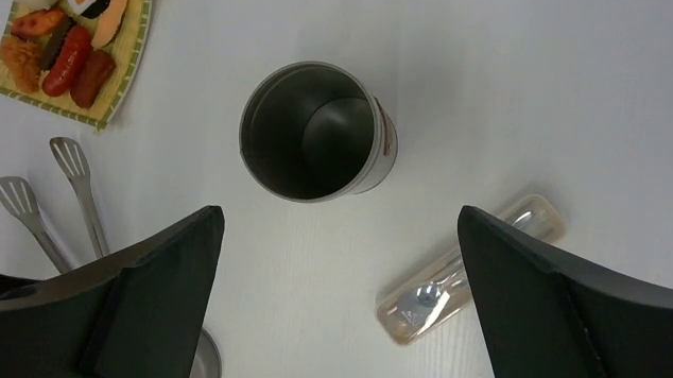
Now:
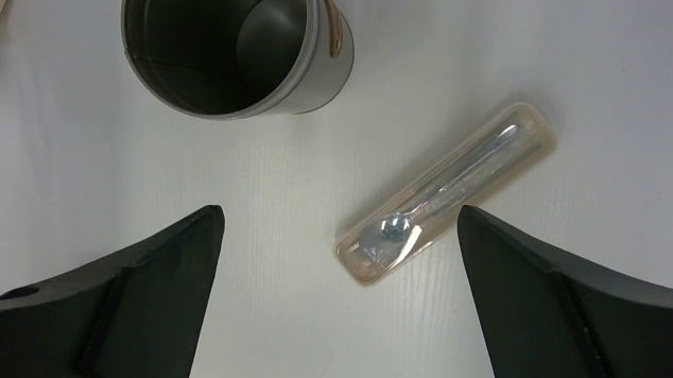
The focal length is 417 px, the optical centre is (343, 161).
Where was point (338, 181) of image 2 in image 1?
[380, 251]
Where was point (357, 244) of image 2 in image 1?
[395, 307]
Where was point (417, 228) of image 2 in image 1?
[446, 294]
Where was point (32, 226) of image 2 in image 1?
hidden
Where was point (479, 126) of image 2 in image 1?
[500, 211]
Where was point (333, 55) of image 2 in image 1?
[386, 154]
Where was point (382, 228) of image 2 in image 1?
[417, 295]
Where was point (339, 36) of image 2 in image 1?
[390, 139]
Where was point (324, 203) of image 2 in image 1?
[367, 270]
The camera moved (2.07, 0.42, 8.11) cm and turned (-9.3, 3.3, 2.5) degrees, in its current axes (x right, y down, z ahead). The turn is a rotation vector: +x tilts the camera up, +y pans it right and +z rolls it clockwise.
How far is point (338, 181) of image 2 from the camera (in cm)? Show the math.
In image 1: (380, 251)
Lens distortion: small
Corrected for the turn = (380, 251) rotated by (9.3, -3.3, -2.5) degrees = (358, 181)
Disparity in x = 358 − 338 = 20 px
Pixels from centre = 358 − 343 = 15 px
Depth = (focal length × move right − pixels from centre × move ahead) ÷ disparity = (417 × 2.07 − 15 × 8.11) ÷ 20 = (863.19 − 121.65) ÷ 20 = 741.54 ÷ 20 = 37.1 cm
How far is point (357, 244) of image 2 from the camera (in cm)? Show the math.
In image 1: (395, 307)
Lens distortion: small
Corrected for the turn = (395, 307) rotated by (9.3, -3.3, -2.5) degrees = (374, 232)
Disparity in x = 374 − 357 = 17 px
Pixels from centre = 374 − 343 = 31 px
Depth = (focal length × move right − pixels from centre × move ahead) ÷ disparity = (417 × 2.07 − 31 × 8.11) ÷ 17 = (863.19 − 251.41) ÷ 17 = 611.78 ÷ 17 = 36.0 cm
